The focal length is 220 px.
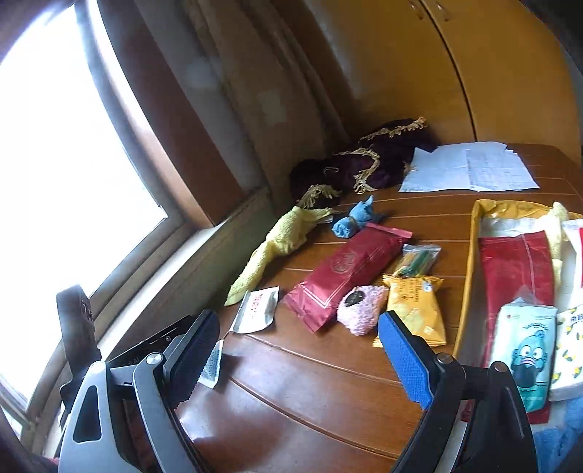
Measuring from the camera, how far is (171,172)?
1.180 ft

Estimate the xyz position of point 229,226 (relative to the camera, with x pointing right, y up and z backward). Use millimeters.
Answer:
(-128, 44, -410)

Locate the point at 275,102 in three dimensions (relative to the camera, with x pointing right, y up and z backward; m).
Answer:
(-0.049, 0.331, -0.423)

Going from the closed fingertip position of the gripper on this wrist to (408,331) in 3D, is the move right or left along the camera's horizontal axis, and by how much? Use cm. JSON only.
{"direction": "right", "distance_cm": 4.8}

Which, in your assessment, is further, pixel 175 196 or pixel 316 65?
pixel 316 65

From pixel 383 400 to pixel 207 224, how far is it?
0.410 m

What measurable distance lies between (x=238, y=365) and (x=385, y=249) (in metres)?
0.233

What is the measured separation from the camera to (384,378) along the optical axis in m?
0.163

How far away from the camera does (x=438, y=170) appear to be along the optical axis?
1.274 ft

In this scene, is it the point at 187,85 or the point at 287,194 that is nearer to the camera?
the point at 187,85

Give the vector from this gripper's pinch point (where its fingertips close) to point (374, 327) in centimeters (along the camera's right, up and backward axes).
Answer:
(7.7, -4.2, -8.1)

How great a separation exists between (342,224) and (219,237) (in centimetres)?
22.1

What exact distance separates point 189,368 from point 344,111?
70.8 centimetres

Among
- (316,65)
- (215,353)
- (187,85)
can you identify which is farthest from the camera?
(316,65)

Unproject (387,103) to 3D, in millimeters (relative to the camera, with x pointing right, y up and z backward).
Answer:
(254, 411, -495)

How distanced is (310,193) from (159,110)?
1.169 feet

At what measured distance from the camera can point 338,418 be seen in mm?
150

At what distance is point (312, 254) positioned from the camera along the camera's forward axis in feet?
1.187

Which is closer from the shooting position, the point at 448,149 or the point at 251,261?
the point at 251,261

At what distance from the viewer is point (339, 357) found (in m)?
0.202

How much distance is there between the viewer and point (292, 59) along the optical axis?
1.434ft

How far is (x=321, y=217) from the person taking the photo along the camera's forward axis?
0.406 meters

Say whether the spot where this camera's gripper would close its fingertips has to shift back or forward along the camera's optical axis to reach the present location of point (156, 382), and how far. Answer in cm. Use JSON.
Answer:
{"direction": "back", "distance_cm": 7.6}

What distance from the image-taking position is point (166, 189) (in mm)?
414

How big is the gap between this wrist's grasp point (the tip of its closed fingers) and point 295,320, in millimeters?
147

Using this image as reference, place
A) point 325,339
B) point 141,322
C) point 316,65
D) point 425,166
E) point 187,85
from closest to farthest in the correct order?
point 325,339 < point 141,322 < point 187,85 < point 425,166 < point 316,65

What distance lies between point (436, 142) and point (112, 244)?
0.841 m
